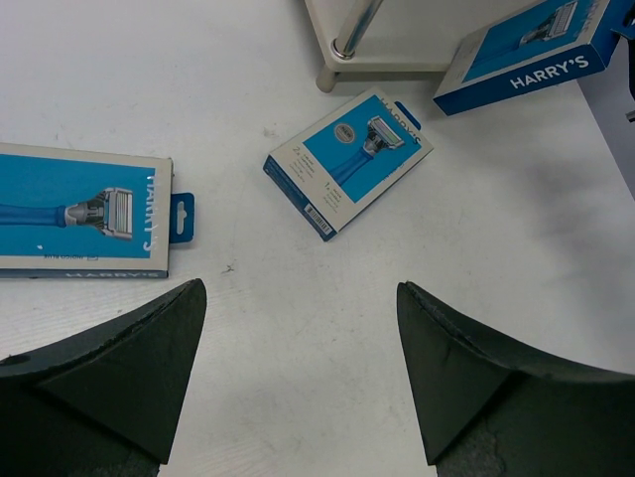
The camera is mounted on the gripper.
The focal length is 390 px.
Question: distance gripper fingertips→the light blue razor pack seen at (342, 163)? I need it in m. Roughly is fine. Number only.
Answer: 0.31

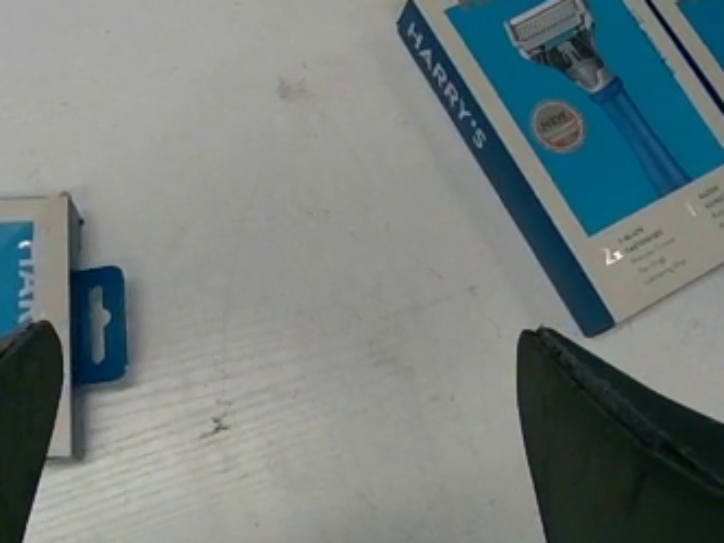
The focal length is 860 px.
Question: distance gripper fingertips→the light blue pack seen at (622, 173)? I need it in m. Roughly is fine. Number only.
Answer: 0.30

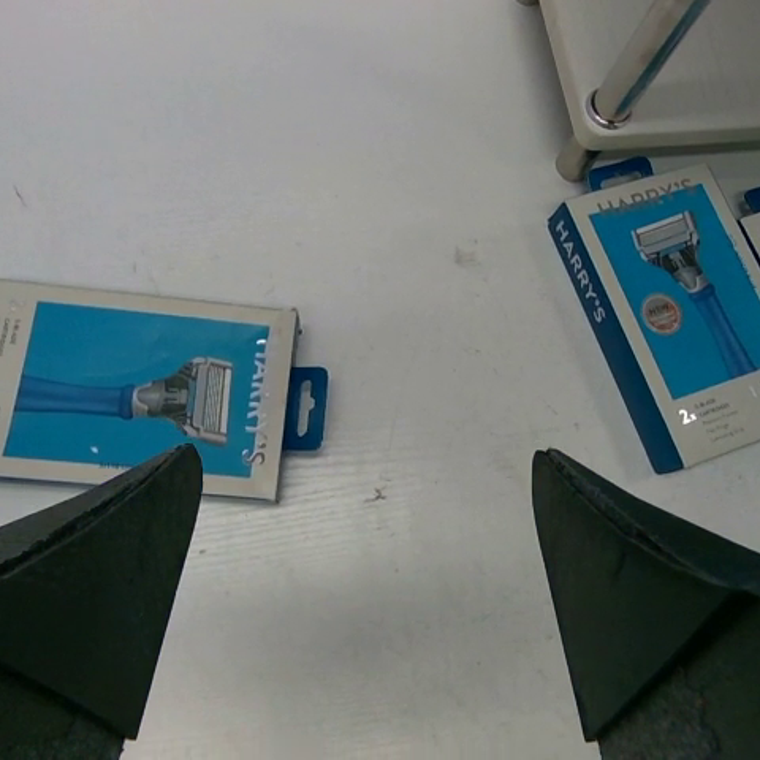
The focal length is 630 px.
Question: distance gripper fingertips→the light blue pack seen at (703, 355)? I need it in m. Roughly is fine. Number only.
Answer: 0.32

